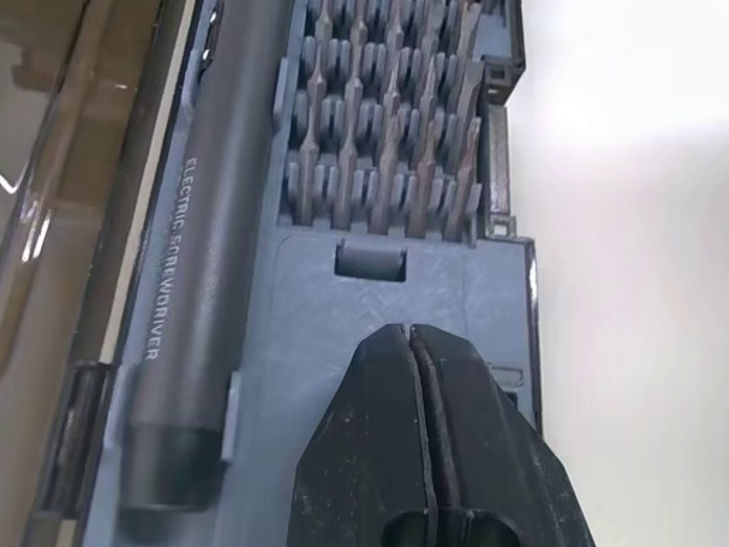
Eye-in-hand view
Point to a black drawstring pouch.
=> Black drawstring pouch not visible.
